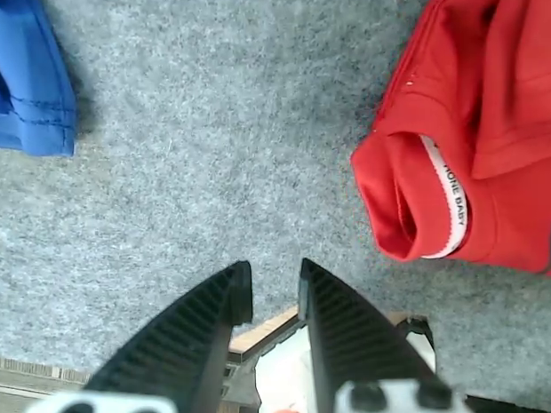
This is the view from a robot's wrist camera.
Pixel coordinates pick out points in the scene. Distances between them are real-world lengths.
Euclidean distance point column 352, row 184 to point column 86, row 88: 9.7 cm.
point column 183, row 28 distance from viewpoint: 11.9 cm.
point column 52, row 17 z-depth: 11.3 cm.
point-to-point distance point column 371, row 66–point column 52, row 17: 9.6 cm.
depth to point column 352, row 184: 15.5 cm.
